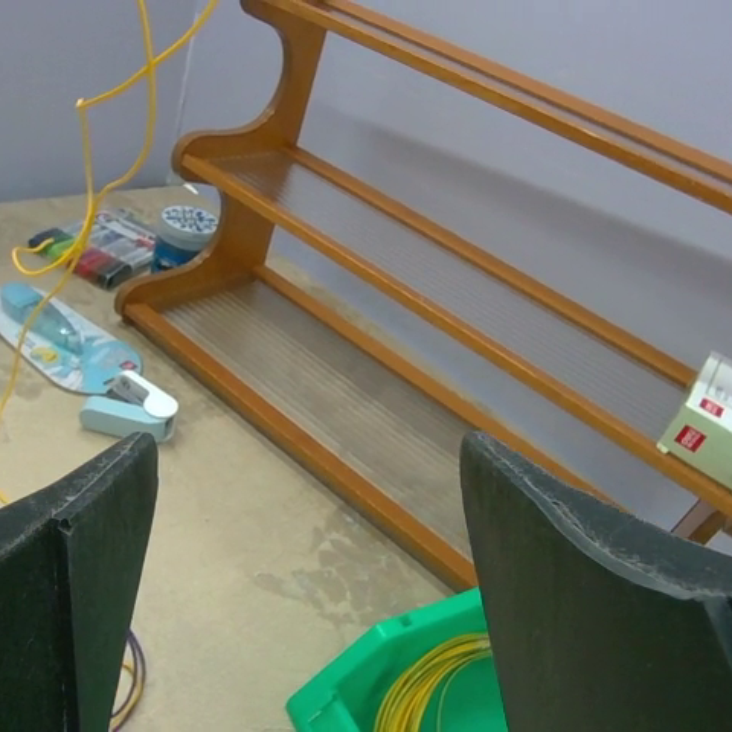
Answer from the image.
Moving sideways at a steady speed, the white stapler would exit the picture slowest by heading which way, right or left?
right
If the white stapler were pushed sideways toward the image's nearest edge, would it go right or left?
left
